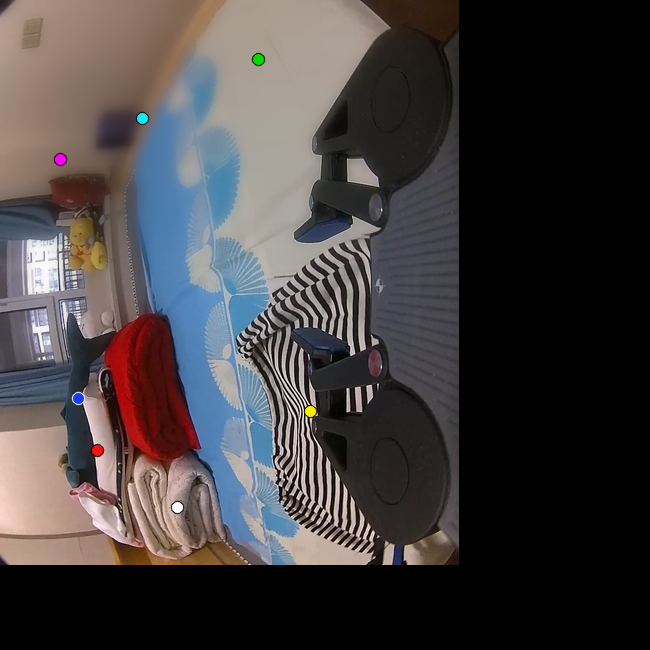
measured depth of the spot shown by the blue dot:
34.8 inches.
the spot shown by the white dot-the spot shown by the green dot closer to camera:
The spot shown by the green dot.
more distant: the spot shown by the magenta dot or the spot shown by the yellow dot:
The spot shown by the magenta dot.
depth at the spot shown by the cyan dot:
36.7 inches.
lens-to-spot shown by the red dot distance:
31.8 inches.
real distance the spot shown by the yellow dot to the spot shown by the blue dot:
38.9 inches.
